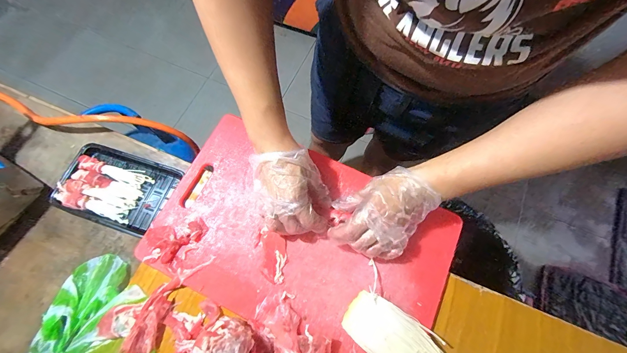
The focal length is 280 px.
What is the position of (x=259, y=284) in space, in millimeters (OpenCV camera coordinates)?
(-78, 157, 410)

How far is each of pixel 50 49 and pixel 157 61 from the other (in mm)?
450

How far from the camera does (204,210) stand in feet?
1.459

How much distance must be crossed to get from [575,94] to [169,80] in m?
1.481

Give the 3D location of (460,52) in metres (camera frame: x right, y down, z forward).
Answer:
(0.145, -0.123, 0.278)

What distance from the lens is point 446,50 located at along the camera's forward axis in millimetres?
281

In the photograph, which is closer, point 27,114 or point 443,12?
point 443,12

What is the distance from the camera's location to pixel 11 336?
0.442 metres

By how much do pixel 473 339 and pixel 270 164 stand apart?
0.377 m

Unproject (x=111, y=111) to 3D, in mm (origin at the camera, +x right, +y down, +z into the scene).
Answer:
(-506, -163, 704)

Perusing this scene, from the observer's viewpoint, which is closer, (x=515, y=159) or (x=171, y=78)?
(x=515, y=159)

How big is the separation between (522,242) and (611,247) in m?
0.349

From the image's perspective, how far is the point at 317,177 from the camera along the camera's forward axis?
41.1 centimetres

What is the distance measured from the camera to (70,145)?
566 mm

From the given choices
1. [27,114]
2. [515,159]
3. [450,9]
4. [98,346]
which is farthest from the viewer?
[27,114]

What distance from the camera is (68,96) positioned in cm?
119.6

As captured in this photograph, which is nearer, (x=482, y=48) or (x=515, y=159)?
(x=482, y=48)

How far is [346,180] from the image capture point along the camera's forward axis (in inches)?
18.24

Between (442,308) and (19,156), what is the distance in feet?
2.675

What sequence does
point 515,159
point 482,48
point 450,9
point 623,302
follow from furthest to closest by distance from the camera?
1. point 623,302
2. point 515,159
3. point 482,48
4. point 450,9

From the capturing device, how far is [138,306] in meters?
0.406

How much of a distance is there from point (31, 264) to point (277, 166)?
47.0 centimetres

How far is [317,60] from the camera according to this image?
0.533 m
